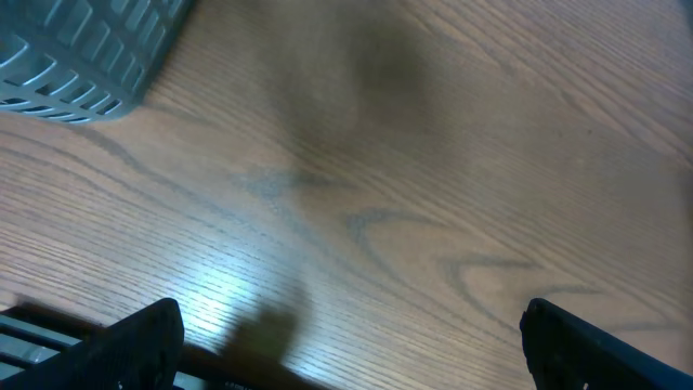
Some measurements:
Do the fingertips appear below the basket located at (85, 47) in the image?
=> Yes
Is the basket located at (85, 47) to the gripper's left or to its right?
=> Left
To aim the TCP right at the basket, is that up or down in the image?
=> Up
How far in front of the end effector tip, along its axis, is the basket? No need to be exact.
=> 14 centimeters
